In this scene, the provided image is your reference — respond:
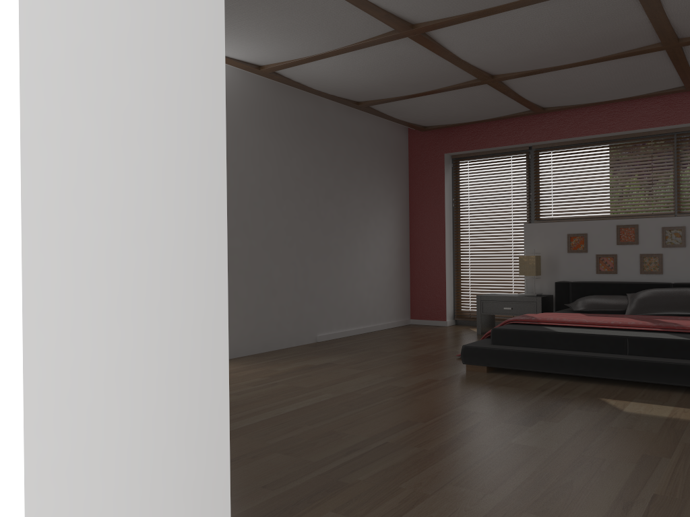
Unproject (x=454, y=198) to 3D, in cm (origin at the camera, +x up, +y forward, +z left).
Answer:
(74, 738, -135)

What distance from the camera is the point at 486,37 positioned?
162 inches

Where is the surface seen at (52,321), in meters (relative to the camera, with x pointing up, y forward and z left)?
(-0.05, 0.45, 0.22)

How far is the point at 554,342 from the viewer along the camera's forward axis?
13.6ft

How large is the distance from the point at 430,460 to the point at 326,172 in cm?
412

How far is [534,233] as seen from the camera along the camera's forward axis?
6.53 meters

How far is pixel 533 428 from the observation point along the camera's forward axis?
290cm

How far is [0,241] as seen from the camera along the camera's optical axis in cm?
45

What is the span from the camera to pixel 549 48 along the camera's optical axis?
426 cm

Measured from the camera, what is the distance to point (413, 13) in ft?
12.3

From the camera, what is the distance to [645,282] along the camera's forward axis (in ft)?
18.9

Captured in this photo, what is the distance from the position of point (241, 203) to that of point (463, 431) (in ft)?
9.94

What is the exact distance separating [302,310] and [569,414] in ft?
10.3

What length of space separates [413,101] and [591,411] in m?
3.58

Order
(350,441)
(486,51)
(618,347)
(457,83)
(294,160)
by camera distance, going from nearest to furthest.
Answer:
(350,441) → (618,347) → (486,51) → (457,83) → (294,160)

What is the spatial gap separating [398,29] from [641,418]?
2.78m

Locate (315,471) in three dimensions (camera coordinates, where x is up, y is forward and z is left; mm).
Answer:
(-837, 2345, 115)

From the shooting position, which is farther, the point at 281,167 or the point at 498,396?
the point at 281,167

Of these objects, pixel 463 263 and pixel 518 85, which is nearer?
pixel 518 85

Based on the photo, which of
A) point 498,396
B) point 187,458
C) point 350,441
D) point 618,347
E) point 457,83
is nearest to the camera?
point 187,458

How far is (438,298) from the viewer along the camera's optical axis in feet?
24.0

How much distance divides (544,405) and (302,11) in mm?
2713

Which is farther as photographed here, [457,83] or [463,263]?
[463,263]
